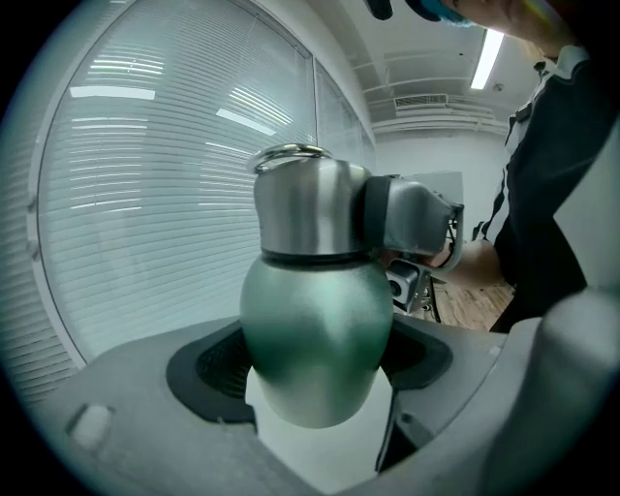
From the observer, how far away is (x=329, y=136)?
93.1 cm

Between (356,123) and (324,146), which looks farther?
(356,123)

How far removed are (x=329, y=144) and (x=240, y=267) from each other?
1012 mm

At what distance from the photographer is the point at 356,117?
148.7 cm

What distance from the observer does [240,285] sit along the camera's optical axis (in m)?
0.50

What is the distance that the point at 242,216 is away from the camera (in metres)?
0.48

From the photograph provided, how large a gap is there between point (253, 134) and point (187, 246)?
18.15 inches

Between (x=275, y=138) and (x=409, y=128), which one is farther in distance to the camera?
(x=409, y=128)

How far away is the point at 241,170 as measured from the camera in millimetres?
452

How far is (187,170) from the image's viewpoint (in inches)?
12.08

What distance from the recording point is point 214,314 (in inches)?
16.22

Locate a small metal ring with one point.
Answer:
(290,153)

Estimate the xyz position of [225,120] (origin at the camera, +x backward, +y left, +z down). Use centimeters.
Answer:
(-35.7, 28.8, -41.6)

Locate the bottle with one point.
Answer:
(316,339)

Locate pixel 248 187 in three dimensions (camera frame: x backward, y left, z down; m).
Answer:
(-0.484, 0.227, -0.209)

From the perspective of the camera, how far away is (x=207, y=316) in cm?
39.1

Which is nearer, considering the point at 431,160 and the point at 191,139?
the point at 191,139

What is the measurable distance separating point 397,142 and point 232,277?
3.51m

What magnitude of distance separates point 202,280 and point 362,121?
2.56 m
